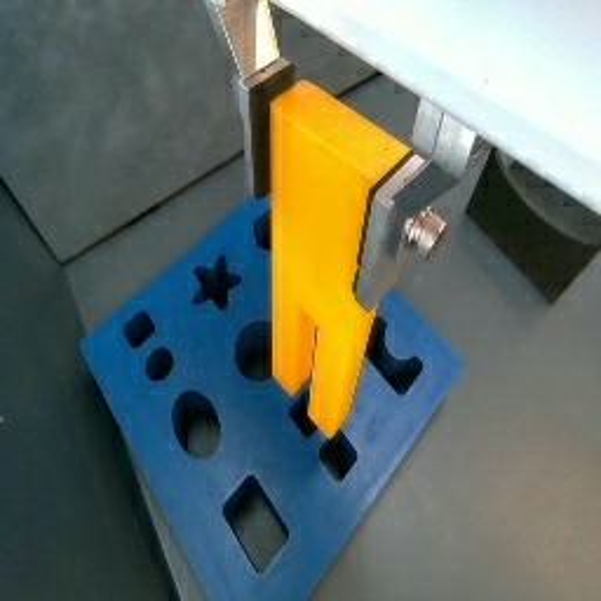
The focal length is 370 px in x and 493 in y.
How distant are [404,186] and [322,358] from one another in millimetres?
100

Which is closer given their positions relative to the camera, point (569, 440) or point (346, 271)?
point (346, 271)

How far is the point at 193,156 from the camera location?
43.8 centimetres

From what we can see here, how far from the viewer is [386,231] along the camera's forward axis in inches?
4.17

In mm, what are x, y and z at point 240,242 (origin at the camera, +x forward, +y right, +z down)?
(349, -50, -43)

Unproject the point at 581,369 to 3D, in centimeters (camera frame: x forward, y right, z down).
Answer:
(35.2, 27.9, 4.8)

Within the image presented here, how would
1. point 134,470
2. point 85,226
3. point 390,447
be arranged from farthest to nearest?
1. point 85,226
2. point 134,470
3. point 390,447

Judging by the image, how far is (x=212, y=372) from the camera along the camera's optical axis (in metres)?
0.297

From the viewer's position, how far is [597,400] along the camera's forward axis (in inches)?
13.39

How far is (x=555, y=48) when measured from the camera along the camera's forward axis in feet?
0.203

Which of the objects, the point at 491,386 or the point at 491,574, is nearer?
the point at 491,574

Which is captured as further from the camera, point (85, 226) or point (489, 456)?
point (85, 226)

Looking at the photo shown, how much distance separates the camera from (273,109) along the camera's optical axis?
136mm

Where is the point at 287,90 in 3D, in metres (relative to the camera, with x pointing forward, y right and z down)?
(0.139, -0.002, -0.061)

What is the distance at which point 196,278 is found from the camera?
33.3 cm

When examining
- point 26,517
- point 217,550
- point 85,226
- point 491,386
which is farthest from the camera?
point 85,226

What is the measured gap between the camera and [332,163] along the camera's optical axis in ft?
0.407

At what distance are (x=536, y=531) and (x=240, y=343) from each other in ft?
0.883

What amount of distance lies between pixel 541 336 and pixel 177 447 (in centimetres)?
35.3

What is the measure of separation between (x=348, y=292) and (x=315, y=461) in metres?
0.150

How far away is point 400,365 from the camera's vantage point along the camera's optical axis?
1.011 feet

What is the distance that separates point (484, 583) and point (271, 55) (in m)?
0.314

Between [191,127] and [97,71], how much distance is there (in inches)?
4.05
